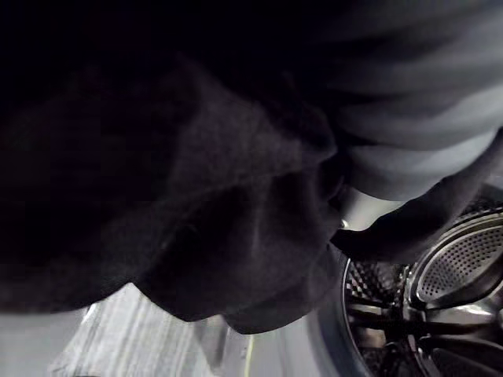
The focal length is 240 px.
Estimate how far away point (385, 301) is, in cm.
56.3
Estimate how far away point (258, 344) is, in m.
0.462
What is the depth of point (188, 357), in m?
0.543
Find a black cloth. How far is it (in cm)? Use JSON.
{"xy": [174, 170], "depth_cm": 5.6}
